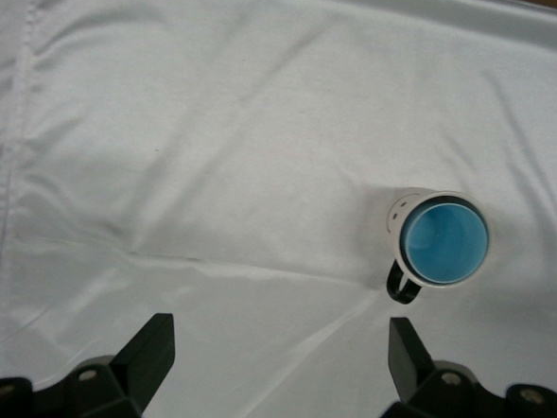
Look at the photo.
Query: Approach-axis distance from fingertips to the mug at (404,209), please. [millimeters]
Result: approx. 194 mm
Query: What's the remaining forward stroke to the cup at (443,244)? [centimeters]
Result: approx. 23.9 cm
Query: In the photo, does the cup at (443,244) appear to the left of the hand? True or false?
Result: false
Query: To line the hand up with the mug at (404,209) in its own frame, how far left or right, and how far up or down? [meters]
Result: right by 0.105 m and up by 0.031 m
